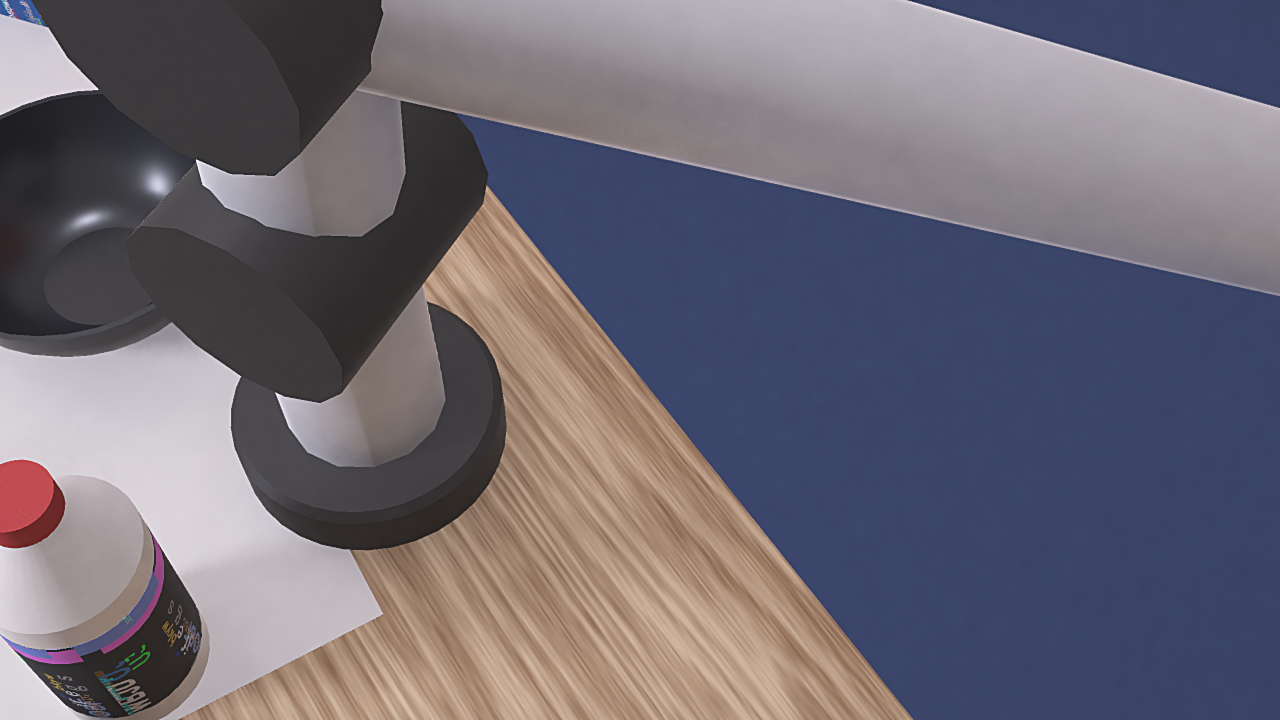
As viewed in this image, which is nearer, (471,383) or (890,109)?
(890,109)

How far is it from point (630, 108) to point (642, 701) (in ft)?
0.948

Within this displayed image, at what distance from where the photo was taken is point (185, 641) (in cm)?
63.2

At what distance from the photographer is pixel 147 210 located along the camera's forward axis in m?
0.797

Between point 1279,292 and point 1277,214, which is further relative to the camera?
point 1279,292

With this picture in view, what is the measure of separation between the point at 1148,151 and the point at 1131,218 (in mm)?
27

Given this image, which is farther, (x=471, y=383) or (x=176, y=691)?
(x=471, y=383)

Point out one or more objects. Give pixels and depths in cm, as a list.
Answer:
- bowl [77,224]: 79.3 cm

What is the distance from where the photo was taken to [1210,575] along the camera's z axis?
167.1cm

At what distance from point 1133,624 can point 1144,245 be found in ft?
3.830

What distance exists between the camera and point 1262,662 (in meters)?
1.614

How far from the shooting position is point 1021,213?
55.3 centimetres

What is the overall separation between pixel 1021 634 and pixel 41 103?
1.217 metres

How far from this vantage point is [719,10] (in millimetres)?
482

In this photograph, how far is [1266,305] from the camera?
187.9 centimetres

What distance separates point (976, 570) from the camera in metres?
1.674

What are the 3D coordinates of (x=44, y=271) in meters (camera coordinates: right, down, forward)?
(-0.316, -0.047, 0.778)

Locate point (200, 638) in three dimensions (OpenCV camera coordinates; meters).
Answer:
(-0.195, 0.124, 0.651)
